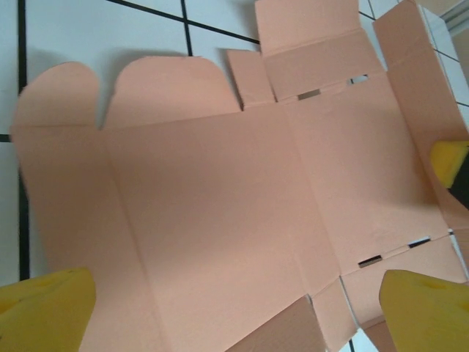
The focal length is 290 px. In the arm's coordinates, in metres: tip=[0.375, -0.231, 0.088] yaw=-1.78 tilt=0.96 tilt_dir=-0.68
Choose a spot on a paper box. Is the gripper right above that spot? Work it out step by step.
Paper box: pixel (209, 213)
Going straight down, the gripper lands at: (156, 284)
Error right in the picture ~ 0.030 m
Error up in the picture ~ 0.043 m
Picture right, in the arm's axes = (cos(yaw), sin(yaw)) = (cos(-1.78), sin(-1.78)) = (-0.208, -0.978)
Picture up, in the arm's axes = (-sin(yaw), cos(yaw)) = (0.978, -0.208)
Move = error right * picture right + error up * picture up = 0.030 * (-0.208, -0.978) + 0.043 * (0.978, -0.208) = (0.036, -0.038) m
Goal = tip + move = (0.375, -0.231) + (0.036, -0.038) = (0.411, -0.269) m
Length of the move = sqrt(0.036**2 + (-0.038)**2) = 0.052 m
Lined up (within 0.02 m)? 0.052 >= 0.02, so no
